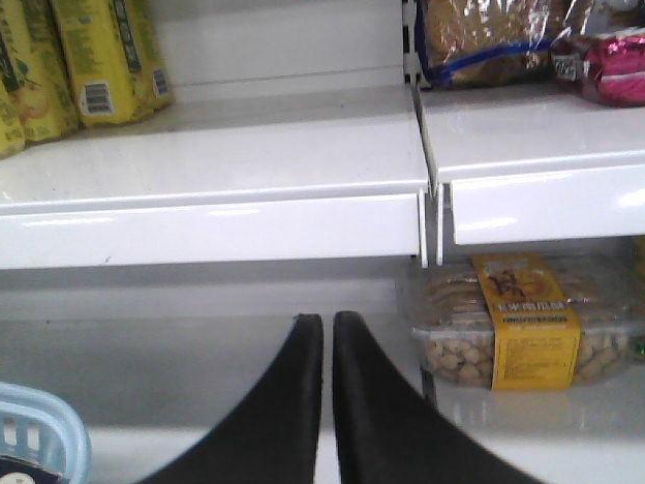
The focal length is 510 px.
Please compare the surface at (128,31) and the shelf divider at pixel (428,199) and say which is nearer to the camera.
The shelf divider at pixel (428,199).
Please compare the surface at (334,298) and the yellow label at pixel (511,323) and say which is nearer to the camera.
The yellow label at pixel (511,323).
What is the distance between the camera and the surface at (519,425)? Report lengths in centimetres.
48.1 cm.
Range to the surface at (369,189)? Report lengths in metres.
0.240 m.
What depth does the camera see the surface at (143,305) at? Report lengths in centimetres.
72.4 cm.
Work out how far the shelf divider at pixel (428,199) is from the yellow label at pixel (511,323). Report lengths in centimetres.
28.0 cm.
